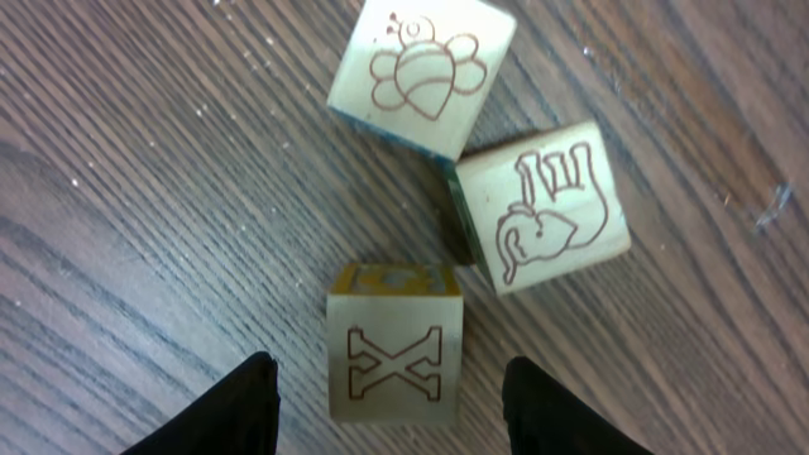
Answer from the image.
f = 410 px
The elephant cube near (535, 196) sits 5.1 centimetres from the gripper's fingertips.
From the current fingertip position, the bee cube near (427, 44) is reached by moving 0.5 centimetres right, 7.0 centimetres up and 1.6 centimetres forward.
